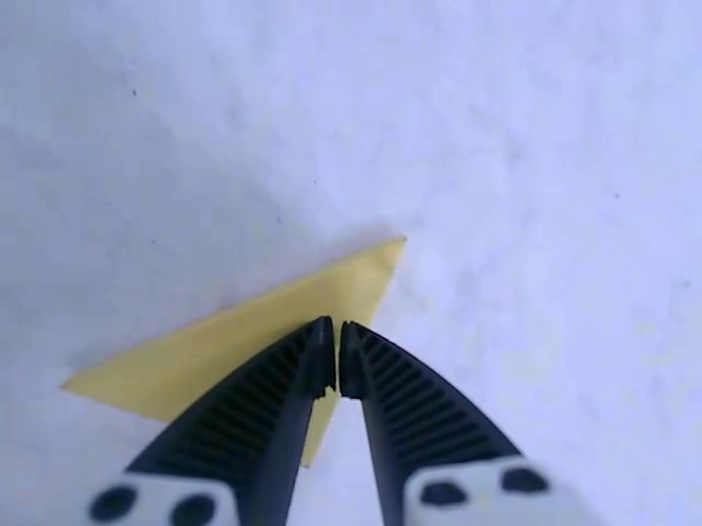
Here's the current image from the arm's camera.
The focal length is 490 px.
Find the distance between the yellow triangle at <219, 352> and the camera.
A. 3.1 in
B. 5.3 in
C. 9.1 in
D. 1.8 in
B
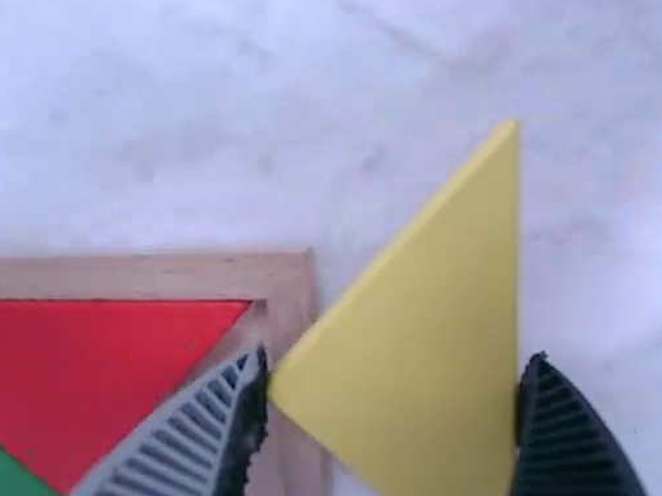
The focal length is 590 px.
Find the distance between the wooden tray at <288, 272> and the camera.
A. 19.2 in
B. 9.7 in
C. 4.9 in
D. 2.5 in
C
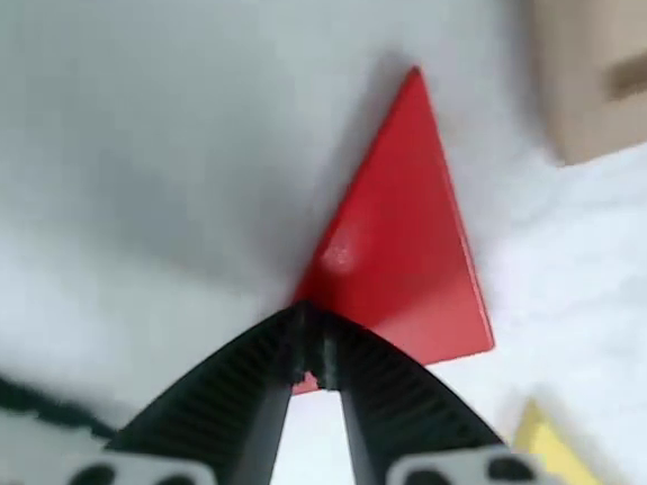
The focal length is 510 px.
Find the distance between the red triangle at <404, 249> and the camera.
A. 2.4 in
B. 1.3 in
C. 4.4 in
C
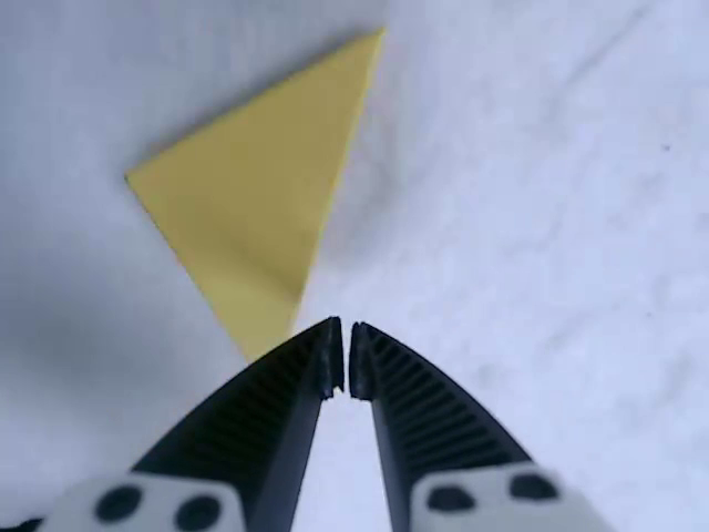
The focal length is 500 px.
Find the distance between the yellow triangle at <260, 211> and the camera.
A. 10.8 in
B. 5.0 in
B
